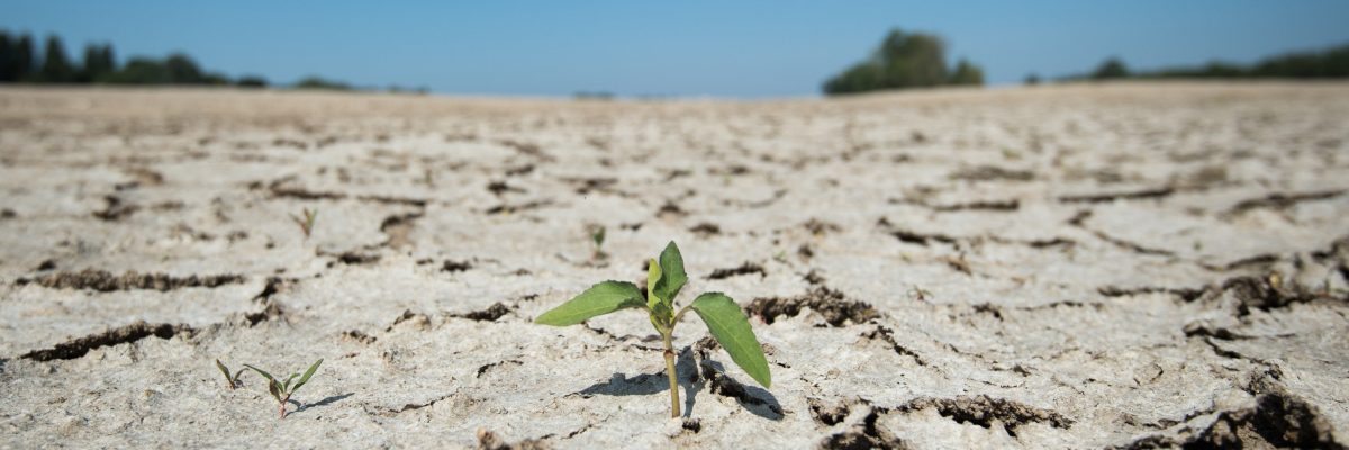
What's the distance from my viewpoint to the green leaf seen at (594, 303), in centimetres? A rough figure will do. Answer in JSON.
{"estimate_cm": 35}

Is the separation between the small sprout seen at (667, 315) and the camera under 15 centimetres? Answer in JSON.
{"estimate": false}

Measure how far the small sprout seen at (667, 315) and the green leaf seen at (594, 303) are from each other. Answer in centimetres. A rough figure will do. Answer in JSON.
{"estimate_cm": 4}

